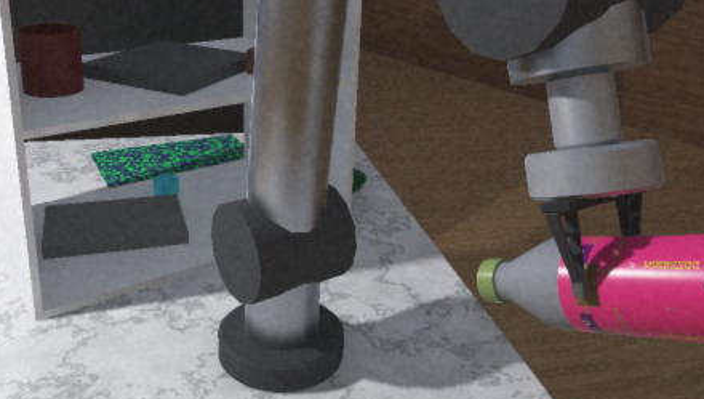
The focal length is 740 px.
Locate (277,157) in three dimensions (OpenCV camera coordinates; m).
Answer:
(-0.072, -0.040, 0.711)

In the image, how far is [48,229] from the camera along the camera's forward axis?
1.042 metres

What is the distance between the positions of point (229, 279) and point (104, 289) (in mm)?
243

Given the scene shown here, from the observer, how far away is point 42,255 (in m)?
1.002

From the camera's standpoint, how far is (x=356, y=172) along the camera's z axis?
1310 millimetres

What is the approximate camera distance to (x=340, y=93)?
3.608 feet

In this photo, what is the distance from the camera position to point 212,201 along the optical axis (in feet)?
3.957

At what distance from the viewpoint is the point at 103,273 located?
98.3cm

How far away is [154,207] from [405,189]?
1821 mm

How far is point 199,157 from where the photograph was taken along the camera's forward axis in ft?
4.606

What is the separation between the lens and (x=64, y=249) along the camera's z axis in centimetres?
100.9

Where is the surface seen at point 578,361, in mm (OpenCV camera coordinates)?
(569, 405, 1939)

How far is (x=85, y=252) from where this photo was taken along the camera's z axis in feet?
3.351

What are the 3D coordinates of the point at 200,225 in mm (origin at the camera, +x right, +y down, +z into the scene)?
(-232, 39, 1126)
